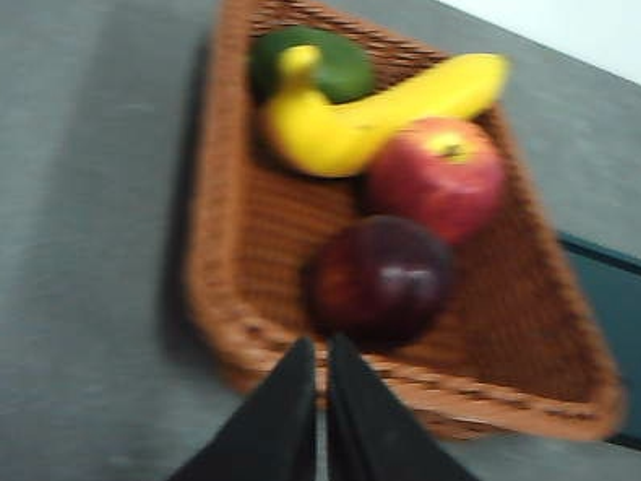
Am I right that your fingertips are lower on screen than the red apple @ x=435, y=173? Yes.
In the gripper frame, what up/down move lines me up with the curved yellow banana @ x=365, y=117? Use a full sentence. The up/down move of the end effector in its own frame that lines it up with the curved yellow banana @ x=365, y=117 is 4 cm down.
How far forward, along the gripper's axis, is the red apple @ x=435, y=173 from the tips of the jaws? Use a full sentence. The approach-axis offset between the TCP and the red apple @ x=435, y=173 is 25 cm.
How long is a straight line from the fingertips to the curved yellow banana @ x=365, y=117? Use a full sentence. The distance separating the curved yellow banana @ x=365, y=117 from the fingertips is 30 cm.
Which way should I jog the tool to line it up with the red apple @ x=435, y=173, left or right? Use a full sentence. In the photo, the red apple @ x=435, y=173 is found to the right of the gripper.
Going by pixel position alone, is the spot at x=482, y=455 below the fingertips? Yes.
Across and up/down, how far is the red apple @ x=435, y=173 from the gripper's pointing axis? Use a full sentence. Aligning the claw with the red apple @ x=435, y=173 in gripper coordinates takes 6 cm right and 6 cm down.
